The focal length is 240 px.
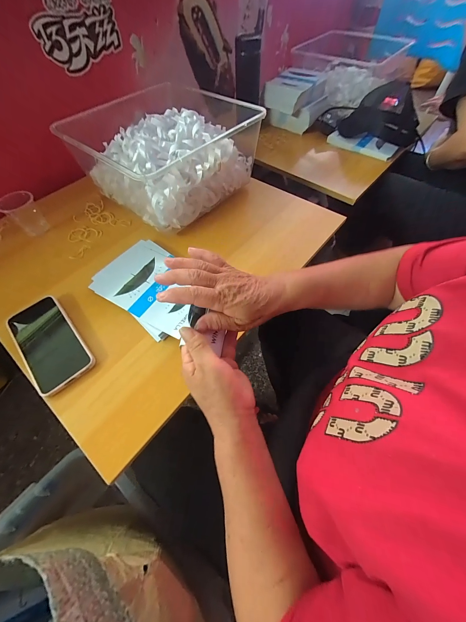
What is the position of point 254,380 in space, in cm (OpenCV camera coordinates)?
(7.9, 25.4, 89.0)

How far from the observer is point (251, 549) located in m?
0.193

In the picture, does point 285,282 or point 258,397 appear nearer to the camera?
point 285,282

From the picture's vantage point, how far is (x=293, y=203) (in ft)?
1.792

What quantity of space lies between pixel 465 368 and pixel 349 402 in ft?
0.269

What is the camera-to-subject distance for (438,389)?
174 mm

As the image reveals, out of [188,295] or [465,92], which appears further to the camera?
[465,92]

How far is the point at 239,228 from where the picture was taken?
0.505 meters

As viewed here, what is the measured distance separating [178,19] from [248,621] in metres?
1.059

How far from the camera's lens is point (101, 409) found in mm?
323

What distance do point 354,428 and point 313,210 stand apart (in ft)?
1.556

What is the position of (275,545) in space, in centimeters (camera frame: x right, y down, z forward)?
(3.3, 18.5, 19.2)

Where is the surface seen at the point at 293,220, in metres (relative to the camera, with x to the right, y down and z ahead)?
(0.131, -0.195, 0.524)

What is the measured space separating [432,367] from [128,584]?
1.071 ft

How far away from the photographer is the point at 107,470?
0.932ft

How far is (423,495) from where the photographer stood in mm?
124

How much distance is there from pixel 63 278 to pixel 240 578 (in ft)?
1.587

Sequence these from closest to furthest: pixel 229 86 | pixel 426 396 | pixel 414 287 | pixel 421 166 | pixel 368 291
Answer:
pixel 426 396
pixel 414 287
pixel 368 291
pixel 421 166
pixel 229 86

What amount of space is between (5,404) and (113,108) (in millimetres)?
1009

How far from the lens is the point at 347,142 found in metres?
0.759

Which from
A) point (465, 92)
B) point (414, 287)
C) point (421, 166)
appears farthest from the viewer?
point (421, 166)

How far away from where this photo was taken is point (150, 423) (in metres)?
0.312

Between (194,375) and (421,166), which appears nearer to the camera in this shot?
(194,375)
